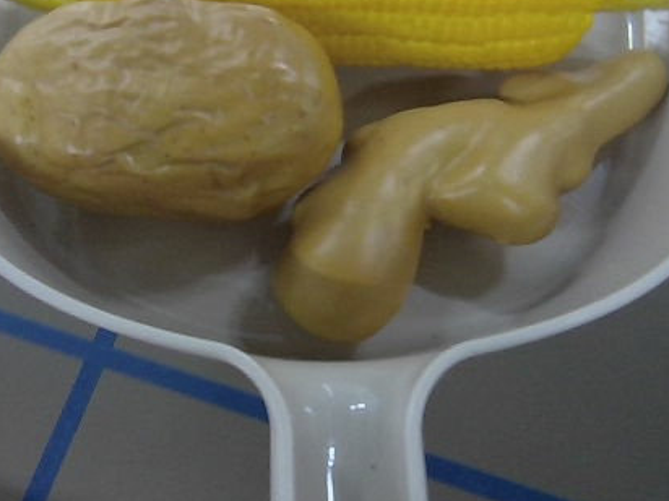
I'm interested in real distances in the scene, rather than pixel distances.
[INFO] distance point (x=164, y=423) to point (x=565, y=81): 21 centimeters
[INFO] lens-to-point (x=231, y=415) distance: 32 centimeters
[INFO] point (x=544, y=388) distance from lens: 31 centimeters
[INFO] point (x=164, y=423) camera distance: 32 centimeters
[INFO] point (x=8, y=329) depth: 33 centimeters
